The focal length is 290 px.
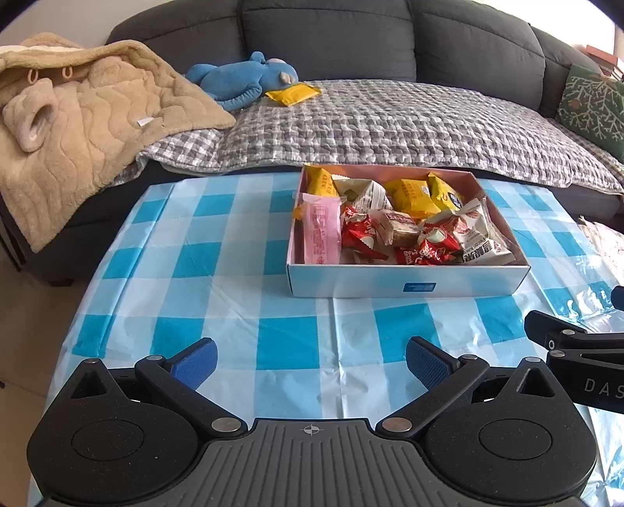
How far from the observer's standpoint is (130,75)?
1.804ft

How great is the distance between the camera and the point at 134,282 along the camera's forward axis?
30.5cm

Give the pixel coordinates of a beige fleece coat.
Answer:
[78, 129]

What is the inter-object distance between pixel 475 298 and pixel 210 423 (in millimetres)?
289

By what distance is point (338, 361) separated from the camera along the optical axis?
0.24 meters

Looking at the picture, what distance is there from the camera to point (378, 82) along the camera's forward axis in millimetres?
728

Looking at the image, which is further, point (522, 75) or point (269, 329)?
point (522, 75)

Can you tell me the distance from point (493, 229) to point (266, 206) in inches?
11.82

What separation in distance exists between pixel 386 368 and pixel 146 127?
579 millimetres

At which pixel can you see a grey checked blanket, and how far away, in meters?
(390, 129), 0.463 meters

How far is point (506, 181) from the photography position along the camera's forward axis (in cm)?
46.1

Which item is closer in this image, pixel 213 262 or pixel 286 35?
pixel 213 262

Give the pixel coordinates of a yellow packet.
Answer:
(293, 94)

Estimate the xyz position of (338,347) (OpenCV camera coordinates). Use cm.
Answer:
(2.3, 6.9, 25.2)

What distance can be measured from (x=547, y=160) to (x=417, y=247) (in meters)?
0.51

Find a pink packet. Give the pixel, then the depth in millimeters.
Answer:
[322, 234], 283 millimeters

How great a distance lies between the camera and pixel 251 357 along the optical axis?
0.25 meters

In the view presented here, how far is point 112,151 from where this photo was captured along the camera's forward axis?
44.3cm

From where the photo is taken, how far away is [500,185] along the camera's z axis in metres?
0.45

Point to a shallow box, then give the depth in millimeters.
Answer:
(390, 283), 266 millimeters

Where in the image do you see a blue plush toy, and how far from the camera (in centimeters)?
(242, 80), 60.7 centimeters

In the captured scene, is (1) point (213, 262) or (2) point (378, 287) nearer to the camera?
(2) point (378, 287)

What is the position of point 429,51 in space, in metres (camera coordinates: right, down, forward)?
(0.399, -0.744, 0.729)
